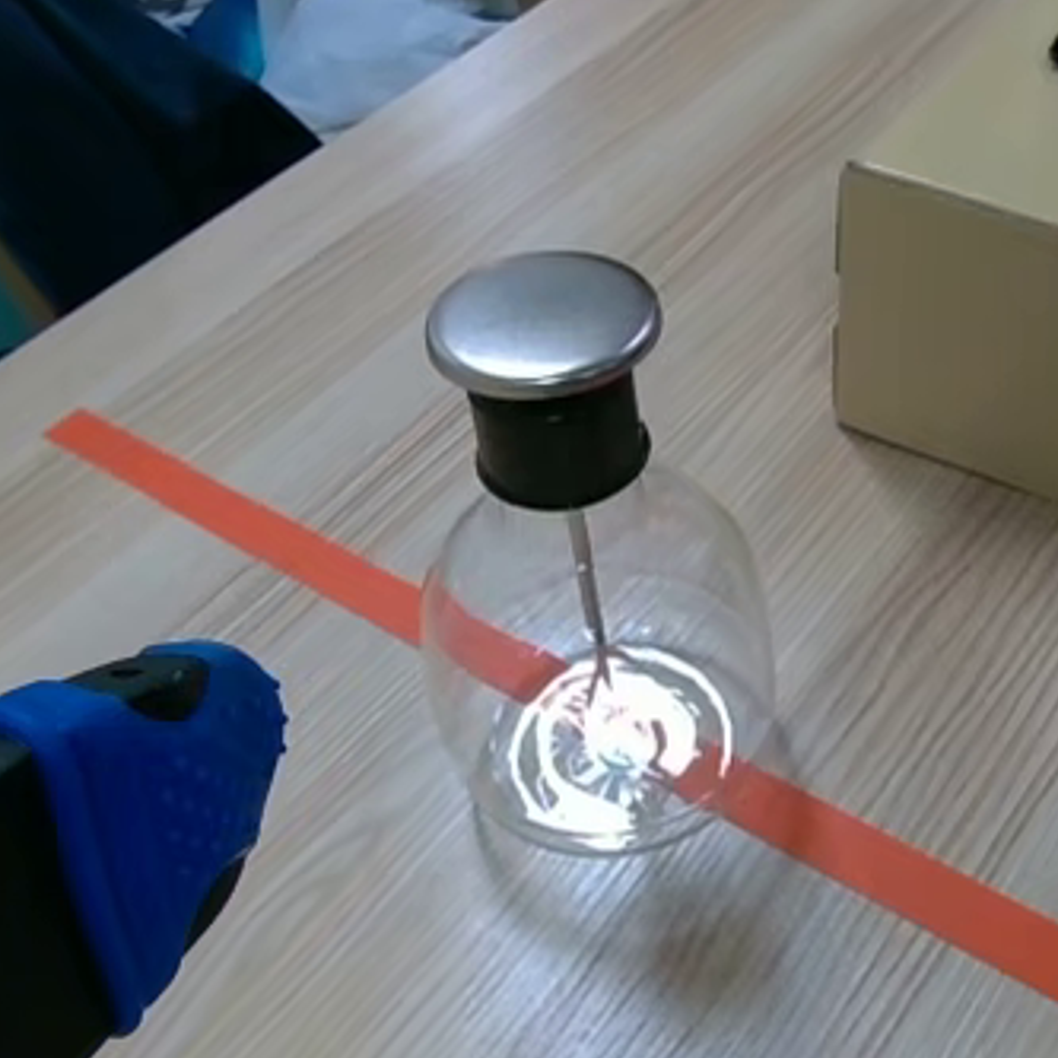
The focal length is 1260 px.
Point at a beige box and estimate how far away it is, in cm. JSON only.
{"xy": [1043, 223], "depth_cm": 35.5}
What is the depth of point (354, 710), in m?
0.397
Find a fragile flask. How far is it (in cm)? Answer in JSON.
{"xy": [592, 605], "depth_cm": 29.7}
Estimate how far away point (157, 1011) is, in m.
0.336
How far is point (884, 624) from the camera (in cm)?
39.8
